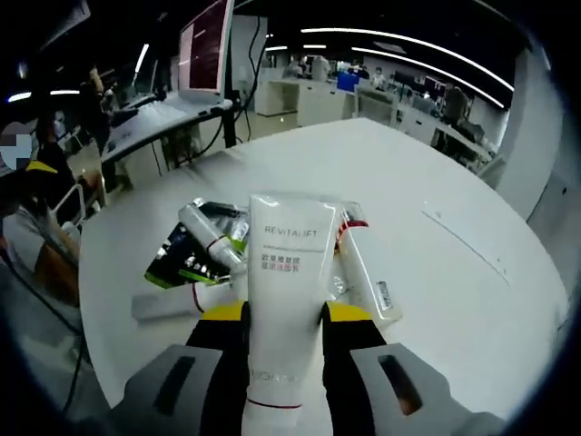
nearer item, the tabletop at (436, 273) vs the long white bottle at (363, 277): The long white bottle
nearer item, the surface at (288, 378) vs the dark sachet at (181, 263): The surface at (288, 378)
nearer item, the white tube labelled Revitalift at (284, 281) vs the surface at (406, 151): The white tube labelled Revitalift at (284, 281)
